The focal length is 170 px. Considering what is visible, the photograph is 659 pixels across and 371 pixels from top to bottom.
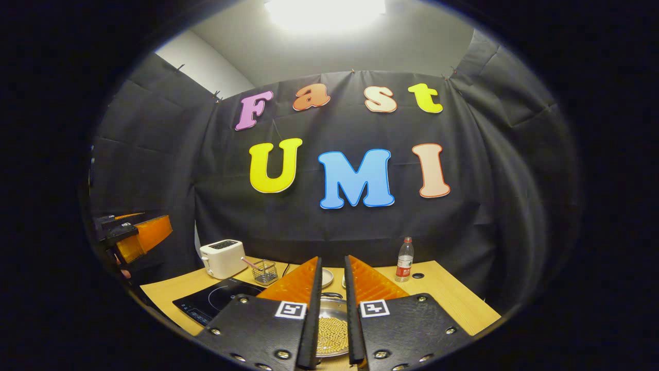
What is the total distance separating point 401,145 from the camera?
29.88 inches

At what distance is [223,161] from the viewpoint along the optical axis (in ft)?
2.853

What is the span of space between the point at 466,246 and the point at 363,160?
76.7cm

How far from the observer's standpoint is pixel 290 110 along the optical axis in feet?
2.943

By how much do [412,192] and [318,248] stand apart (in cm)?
55.0

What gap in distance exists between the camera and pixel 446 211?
0.673 metres

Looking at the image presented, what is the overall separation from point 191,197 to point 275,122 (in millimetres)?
773

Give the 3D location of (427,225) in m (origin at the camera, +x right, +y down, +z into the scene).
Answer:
(0.465, 0.198, 0.693)

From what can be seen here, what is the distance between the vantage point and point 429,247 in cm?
68.0

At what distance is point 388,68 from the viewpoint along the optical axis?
1.685 metres

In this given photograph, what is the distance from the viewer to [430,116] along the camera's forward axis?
2.424ft

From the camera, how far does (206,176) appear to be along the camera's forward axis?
2.858 feet

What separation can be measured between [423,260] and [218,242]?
1.019 meters

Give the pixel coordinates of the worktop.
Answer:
[443,293]

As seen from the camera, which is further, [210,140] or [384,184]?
[210,140]

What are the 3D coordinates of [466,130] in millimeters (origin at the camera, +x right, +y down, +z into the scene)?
(779, -385, 657)

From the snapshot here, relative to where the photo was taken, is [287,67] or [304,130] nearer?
[304,130]

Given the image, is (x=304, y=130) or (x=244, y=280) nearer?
(x=244, y=280)
